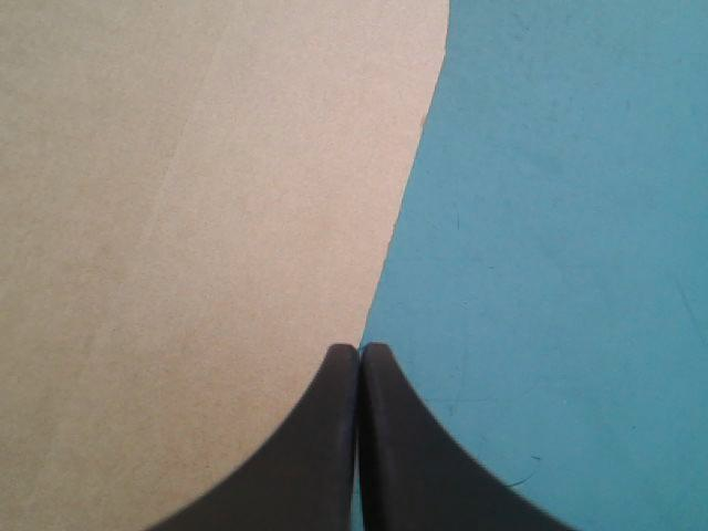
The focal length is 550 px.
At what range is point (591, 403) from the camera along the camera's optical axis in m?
0.244

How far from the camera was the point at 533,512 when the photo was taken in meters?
0.063

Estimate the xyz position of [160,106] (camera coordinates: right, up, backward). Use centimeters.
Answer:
(-8.3, 5.8, -23.9)

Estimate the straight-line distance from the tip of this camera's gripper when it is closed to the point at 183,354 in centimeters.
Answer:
12.0

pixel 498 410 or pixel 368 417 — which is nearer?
pixel 368 417

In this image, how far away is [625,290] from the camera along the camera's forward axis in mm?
258

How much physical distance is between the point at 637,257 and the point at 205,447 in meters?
0.212

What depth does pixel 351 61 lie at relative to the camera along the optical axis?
25.9cm

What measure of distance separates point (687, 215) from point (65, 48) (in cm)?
29.9

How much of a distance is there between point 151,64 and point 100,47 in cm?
2.2

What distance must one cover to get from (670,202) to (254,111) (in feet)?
0.677

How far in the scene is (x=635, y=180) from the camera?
271 mm

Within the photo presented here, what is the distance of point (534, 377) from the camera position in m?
0.242

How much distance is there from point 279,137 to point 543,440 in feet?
0.577

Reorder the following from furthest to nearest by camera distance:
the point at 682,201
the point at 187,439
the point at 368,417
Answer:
the point at 682,201
the point at 187,439
the point at 368,417

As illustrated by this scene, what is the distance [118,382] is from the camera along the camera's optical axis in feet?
0.701

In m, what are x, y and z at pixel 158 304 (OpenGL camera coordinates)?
(-0.078, -0.026, -0.222)

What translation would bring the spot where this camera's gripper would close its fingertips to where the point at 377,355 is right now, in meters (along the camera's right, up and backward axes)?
(0.004, 0.009, 0.012)

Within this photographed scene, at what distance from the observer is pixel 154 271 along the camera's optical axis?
22.5 centimetres

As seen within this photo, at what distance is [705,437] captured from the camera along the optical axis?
9.85 inches

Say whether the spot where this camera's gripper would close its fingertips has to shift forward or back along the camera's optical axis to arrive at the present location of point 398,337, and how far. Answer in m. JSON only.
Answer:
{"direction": "forward", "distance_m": 0.113}

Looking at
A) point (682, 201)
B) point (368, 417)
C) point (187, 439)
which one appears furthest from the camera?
point (682, 201)

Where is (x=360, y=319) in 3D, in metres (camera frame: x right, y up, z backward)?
(0.003, -0.034, -0.234)

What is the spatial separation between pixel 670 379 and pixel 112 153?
26.8 centimetres

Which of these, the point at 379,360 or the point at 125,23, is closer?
the point at 379,360

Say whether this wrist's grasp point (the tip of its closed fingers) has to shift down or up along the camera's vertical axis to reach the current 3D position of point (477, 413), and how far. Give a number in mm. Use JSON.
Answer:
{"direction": "down", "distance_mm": 42}

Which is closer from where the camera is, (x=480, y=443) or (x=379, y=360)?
(x=379, y=360)
